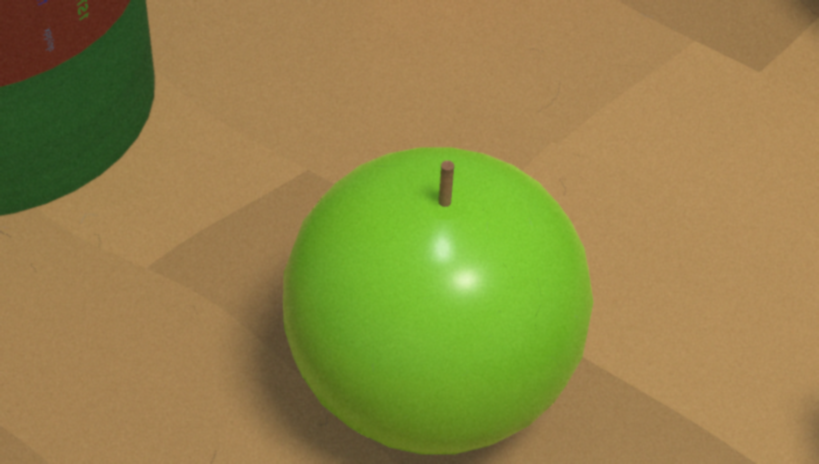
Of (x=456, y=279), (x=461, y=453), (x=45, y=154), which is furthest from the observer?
(x=45, y=154)

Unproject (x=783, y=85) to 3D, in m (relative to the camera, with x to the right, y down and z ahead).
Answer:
(0.099, -0.039, 0.407)

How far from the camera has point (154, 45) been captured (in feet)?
1.340

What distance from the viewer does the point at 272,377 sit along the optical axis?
0.338 metres

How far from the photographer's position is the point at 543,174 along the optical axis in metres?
0.382

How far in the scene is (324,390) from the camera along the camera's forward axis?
0.302 meters

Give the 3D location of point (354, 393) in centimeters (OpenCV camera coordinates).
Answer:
(-1.0, 3.1, 29.5)

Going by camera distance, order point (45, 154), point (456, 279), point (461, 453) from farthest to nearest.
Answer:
1. point (45, 154)
2. point (461, 453)
3. point (456, 279)

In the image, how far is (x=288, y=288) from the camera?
0.306 metres

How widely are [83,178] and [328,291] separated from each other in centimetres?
10.4

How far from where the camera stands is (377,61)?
16.04 inches

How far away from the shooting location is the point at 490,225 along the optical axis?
29.2 centimetres

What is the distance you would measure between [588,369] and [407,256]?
0.072 m

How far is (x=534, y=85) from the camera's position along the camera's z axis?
1.324ft

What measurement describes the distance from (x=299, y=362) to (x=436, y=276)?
38 millimetres

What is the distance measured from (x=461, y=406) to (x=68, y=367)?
96 mm

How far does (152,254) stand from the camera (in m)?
0.360

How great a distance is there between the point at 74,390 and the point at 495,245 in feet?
0.340

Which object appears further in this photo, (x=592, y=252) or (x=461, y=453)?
(x=592, y=252)

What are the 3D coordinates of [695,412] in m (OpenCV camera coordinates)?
(0.062, 0.039, 0.336)

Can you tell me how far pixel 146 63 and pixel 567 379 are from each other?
5.58 inches

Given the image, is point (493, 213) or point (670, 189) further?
point (670, 189)
